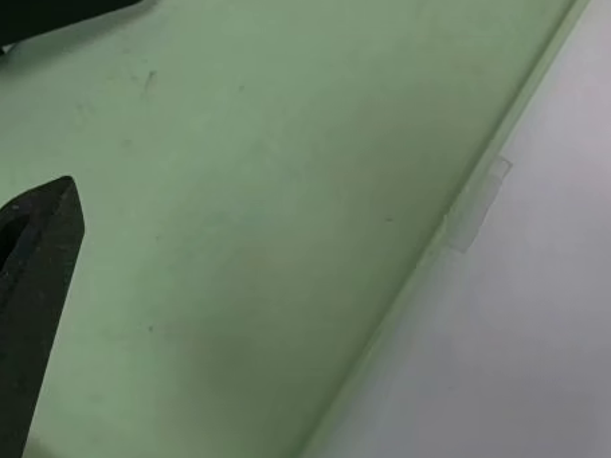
Input: How distant is point [369, 6] from the tray at [304, 157]?
Output: 5.5 centimetres.
Input: What is the depth value of the tray at [304, 157]?
Output: 25.6 centimetres.
Input: Q: distance between point [598, 312] and point [292, 83]?
Output: 11.2 centimetres.
Input: How far do you reckon point [284, 238] is from point [269, 66]?
Output: 5.7 centimetres.
